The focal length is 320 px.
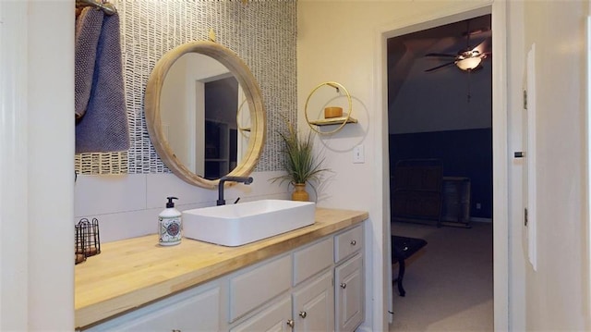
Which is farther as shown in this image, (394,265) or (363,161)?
(394,265)

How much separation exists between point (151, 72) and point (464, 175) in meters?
6.61

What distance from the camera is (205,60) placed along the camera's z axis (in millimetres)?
1772

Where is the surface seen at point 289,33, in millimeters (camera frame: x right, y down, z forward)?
(-45, -979, 2395)

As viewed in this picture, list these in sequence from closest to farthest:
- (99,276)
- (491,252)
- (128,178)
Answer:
(99,276), (128,178), (491,252)

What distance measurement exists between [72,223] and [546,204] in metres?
1.16

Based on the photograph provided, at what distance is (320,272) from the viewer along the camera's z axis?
165cm

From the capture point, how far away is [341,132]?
2258 mm

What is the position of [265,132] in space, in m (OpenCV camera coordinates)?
(-0.20, -0.22, 2.11)

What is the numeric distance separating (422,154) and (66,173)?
714cm

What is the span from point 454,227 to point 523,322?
4.72 metres

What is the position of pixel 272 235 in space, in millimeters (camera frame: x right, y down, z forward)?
(-97, 296, 1380)

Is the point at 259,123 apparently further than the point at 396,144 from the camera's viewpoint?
No

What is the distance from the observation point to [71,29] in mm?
577

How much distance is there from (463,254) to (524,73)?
318 cm

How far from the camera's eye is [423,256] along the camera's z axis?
4004 millimetres

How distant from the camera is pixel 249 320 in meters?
1.20

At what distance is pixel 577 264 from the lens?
0.60 metres

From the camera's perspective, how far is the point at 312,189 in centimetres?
239

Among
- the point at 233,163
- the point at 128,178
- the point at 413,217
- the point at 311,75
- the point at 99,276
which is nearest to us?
the point at 99,276

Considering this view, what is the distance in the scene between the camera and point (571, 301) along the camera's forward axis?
649mm

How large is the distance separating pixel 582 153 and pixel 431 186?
20.2 ft

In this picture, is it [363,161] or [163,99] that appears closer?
[163,99]
